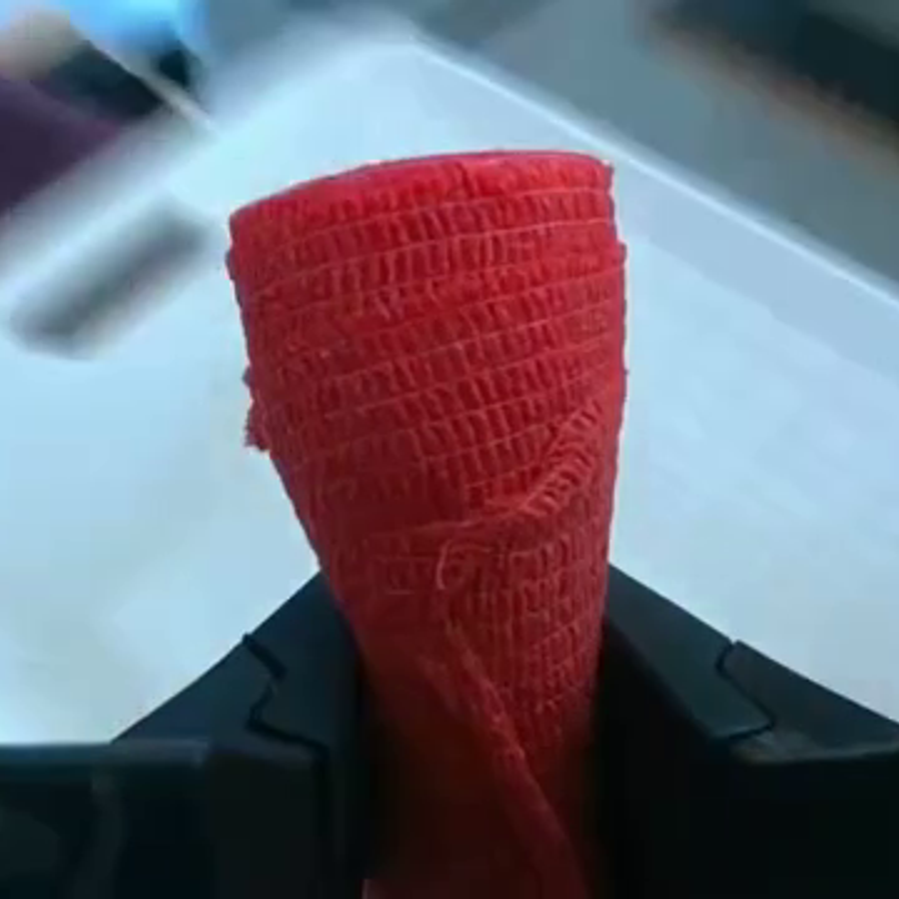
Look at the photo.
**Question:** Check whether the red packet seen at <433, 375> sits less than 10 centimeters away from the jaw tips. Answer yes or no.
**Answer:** Yes

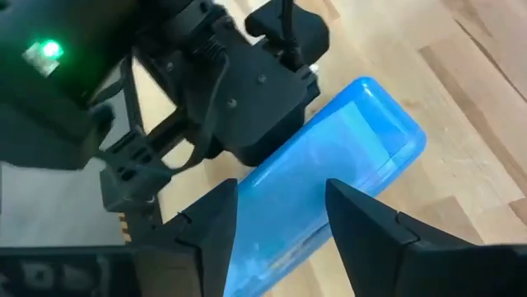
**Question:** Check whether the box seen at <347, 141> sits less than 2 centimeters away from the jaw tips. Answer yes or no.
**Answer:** No

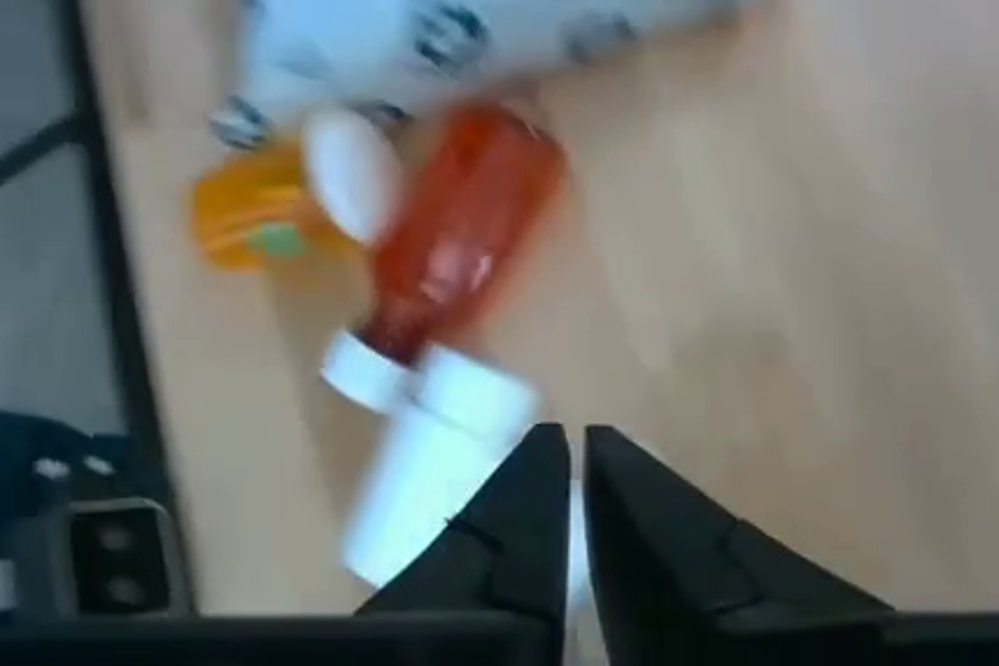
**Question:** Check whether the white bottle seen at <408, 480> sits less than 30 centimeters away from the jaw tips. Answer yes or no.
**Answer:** Yes

